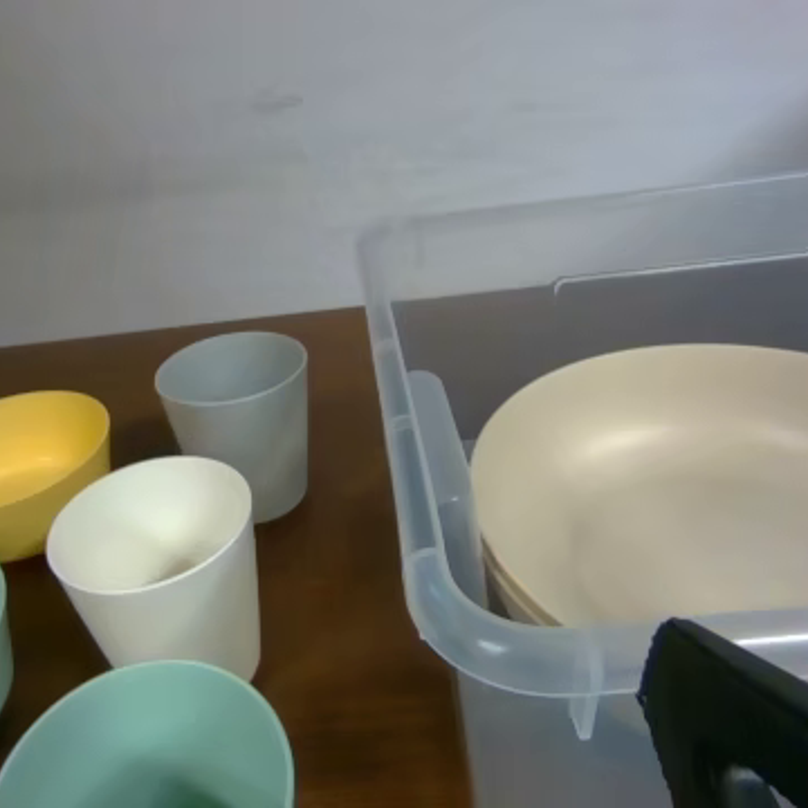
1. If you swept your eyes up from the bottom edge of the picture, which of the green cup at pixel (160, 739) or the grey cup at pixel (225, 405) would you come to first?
the green cup
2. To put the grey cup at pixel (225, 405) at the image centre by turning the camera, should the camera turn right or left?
left
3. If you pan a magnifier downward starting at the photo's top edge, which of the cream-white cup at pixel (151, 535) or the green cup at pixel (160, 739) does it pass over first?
the cream-white cup
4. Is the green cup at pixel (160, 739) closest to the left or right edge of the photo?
left
